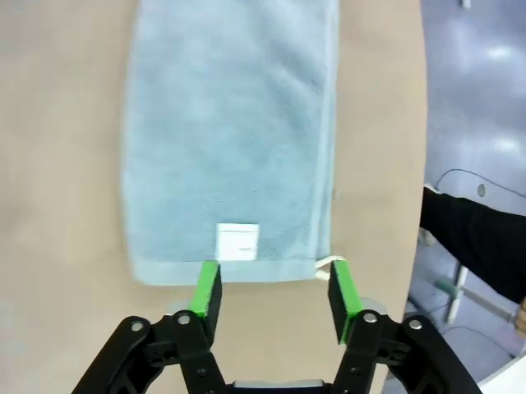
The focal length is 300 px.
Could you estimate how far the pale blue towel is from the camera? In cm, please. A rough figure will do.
23 centimeters
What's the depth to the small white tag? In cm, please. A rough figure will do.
25 centimeters
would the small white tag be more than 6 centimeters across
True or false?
False
